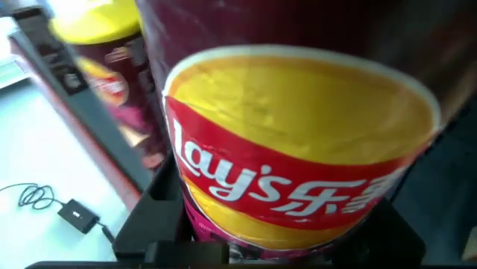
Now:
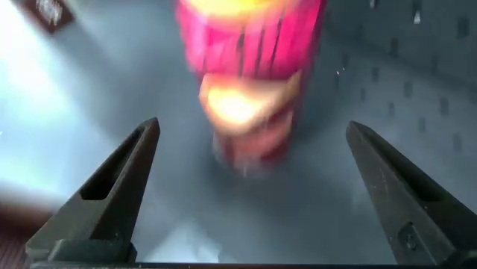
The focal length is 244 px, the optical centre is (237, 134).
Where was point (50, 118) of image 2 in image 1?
hidden
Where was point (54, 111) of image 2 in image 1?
hidden
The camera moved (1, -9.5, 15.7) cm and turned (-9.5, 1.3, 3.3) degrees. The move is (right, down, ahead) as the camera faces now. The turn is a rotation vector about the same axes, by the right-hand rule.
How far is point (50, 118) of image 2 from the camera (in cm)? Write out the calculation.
Same point in image 1: hidden, so can't triangulate
Depth ~ 25.6 cm
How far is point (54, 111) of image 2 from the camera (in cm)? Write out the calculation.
Same point in image 1: hidden, so can't triangulate
Depth ~ 26.1 cm
